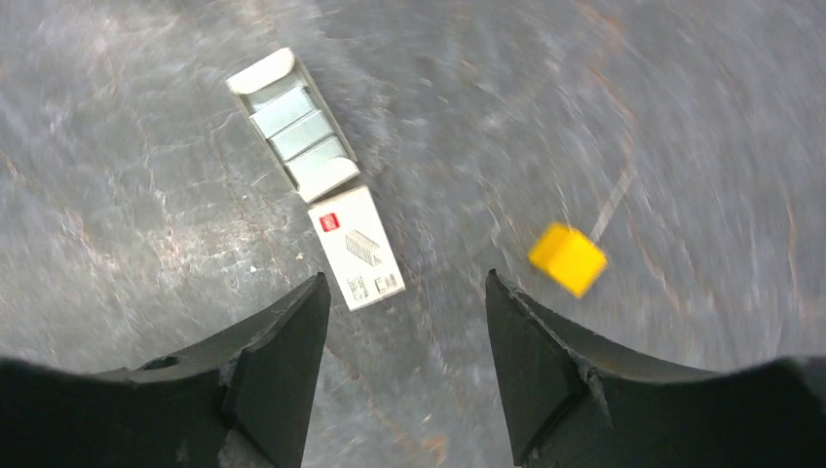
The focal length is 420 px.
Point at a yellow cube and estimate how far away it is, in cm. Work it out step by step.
Position in the image: (566, 255)
Edges: (542, 237), (596, 278)
Size in the image = √((596 − 542)² + (278 − 237)²) = 68 px
Physical size ≈ 3.6 cm
Distance = focal length × physical size ÷ size in the image = 420 × 3.6 ÷ 68 = 22.2 cm
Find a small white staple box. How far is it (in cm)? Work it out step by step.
Position in the image: (345, 214)
Edges: (337, 196), (376, 300)
Size in the image = √((376 − 337)² + (300 − 196)²) = 111 px
Physical size ≈ 5.5 cm
Distance = focal length × physical size ÷ size in the image = 420 × 5.5 ÷ 111 = 20.8 cm
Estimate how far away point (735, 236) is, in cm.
26.1
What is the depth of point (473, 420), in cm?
25.5
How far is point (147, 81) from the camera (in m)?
0.19
